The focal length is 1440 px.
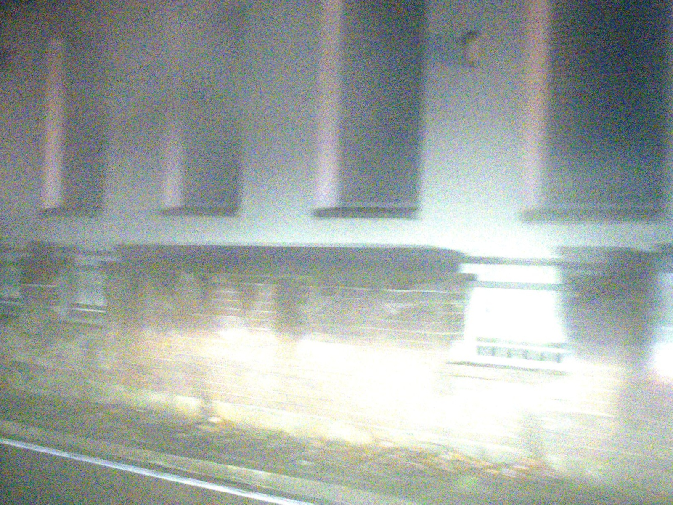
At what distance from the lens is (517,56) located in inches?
404

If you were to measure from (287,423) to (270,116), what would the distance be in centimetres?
336

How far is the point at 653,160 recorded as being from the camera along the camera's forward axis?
9619 millimetres

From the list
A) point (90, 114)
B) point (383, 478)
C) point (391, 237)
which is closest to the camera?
point (383, 478)

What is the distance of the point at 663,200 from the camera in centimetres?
951

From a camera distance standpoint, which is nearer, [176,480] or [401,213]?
[176,480]

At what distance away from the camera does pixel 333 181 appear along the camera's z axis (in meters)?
11.9

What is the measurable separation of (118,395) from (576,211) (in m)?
4.29

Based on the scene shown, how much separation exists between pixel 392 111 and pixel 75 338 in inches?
134

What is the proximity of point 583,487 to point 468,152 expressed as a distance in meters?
3.32

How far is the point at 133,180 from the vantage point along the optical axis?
46.7 feet

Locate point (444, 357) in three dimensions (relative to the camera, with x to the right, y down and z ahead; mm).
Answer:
(674, 653, 9017)

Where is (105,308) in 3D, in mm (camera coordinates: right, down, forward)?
(-2338, 564, 14600)

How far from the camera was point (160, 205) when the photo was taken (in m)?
13.9

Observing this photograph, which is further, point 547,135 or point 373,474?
point 547,135

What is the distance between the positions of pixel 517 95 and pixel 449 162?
2.67 ft

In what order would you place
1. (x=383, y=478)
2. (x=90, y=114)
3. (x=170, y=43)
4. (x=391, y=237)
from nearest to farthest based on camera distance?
1. (x=383, y=478)
2. (x=391, y=237)
3. (x=170, y=43)
4. (x=90, y=114)

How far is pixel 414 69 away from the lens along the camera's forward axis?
1146 centimetres

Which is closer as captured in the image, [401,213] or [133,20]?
[401,213]

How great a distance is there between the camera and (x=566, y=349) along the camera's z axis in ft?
32.2

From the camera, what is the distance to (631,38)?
386 inches

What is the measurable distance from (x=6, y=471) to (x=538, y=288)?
5799 millimetres

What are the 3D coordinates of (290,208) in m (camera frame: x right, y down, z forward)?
(-0.39, -0.37, 12.31)
